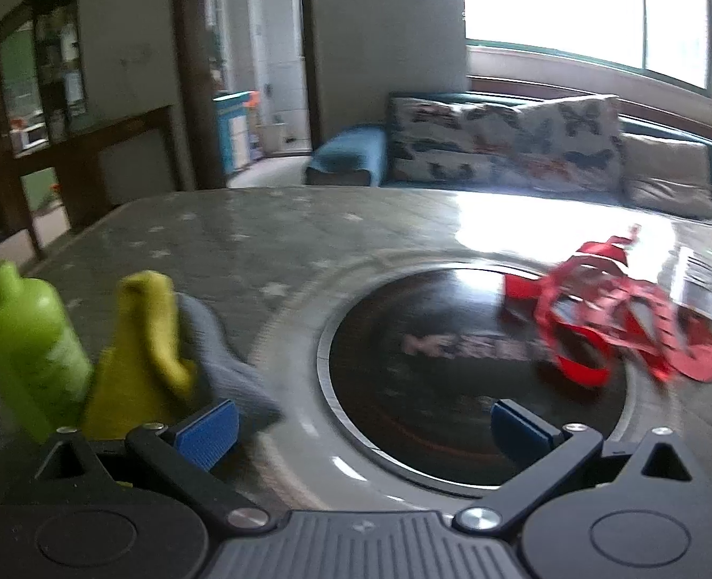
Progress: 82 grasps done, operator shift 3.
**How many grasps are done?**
82 grasps are done.

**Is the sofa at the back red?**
No, the sofa is blue

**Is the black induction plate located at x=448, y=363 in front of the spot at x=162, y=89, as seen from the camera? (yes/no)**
Yes

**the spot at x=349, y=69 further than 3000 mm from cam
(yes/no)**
No

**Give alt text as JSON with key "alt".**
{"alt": "A gripper over a table with cloths and a round black disc, in a room with a sofa"}

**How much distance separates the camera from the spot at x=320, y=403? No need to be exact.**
Roughly 223 mm

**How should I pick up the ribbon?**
Pinch a raised loop and lift slowly

